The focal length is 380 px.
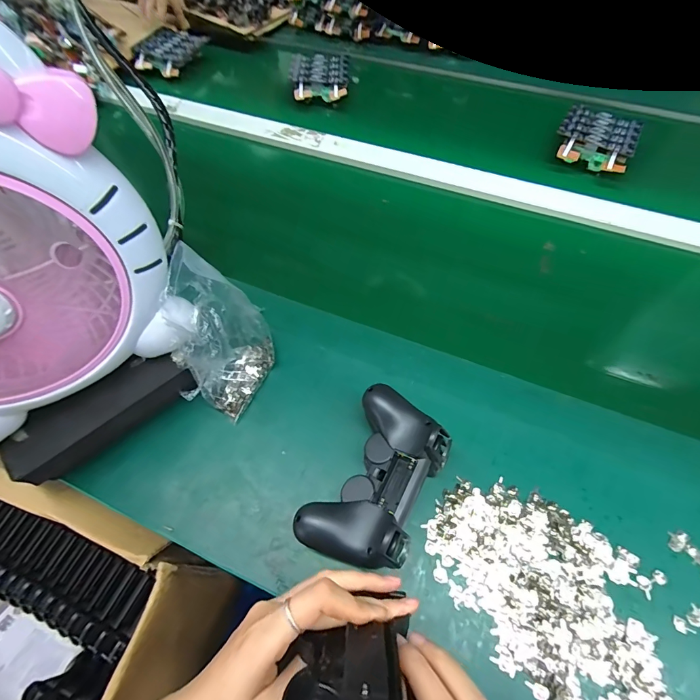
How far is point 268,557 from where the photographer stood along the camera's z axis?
341mm

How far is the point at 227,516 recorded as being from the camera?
36.0 cm

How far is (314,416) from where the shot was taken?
1.336 ft

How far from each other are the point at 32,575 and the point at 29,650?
0.383 feet

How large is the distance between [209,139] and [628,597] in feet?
2.251

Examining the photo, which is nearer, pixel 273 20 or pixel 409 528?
pixel 409 528

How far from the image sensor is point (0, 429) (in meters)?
0.325

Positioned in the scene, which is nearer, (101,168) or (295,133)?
(101,168)

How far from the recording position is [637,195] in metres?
0.935

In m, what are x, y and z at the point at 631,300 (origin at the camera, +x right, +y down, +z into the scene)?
(0.645, -0.113, 0.868)

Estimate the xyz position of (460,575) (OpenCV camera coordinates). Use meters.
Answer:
(0.097, 0.197, 0.331)

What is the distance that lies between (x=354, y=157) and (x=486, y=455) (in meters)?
0.582

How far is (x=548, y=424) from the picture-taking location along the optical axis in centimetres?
40.5

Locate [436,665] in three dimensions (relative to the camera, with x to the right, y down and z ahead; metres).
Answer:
(0.049, 0.179, 0.216)

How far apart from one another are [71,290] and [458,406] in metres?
0.431

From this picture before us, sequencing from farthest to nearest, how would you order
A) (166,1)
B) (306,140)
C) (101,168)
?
(166,1) → (306,140) → (101,168)

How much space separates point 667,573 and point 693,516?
0.062 meters

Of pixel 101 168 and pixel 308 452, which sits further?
pixel 308 452

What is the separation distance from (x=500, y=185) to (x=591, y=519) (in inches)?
27.33

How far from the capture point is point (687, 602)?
12.63 inches

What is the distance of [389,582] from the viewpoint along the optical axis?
10.48 inches

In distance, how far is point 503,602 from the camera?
0.320m

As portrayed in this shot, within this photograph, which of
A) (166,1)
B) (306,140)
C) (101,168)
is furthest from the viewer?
(166,1)
